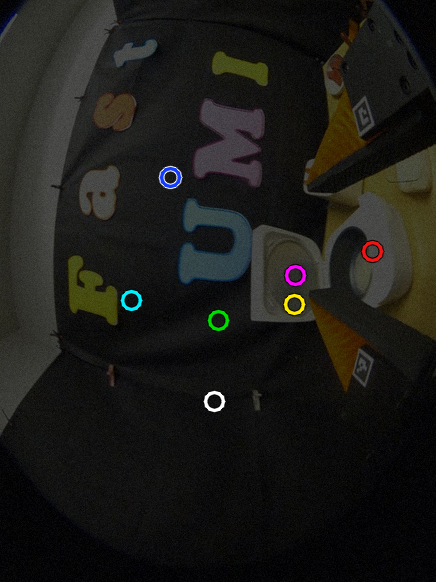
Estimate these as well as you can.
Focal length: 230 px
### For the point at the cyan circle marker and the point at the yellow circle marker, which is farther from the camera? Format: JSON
{"result": "point at the cyan circle marker"}

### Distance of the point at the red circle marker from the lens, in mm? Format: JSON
{"result_mm": 345}

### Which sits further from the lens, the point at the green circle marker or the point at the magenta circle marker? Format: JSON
{"result": "point at the green circle marker"}

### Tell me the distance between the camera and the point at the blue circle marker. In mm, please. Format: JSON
{"result_mm": 761}

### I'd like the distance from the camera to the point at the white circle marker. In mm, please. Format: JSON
{"result_mm": 918}

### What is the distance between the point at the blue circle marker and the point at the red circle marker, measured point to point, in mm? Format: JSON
{"result_mm": 802}

